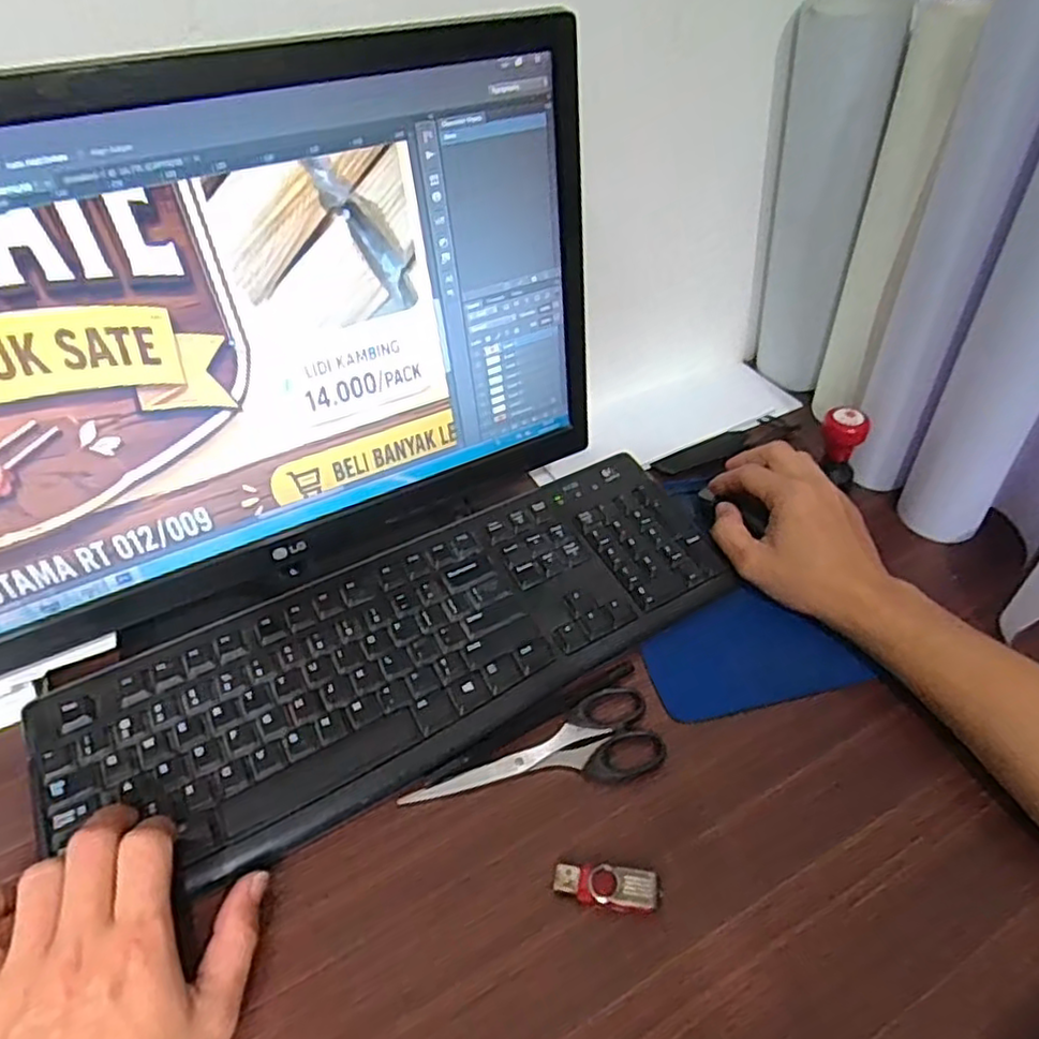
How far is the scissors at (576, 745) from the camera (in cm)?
41.6
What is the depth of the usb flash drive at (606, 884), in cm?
36.5
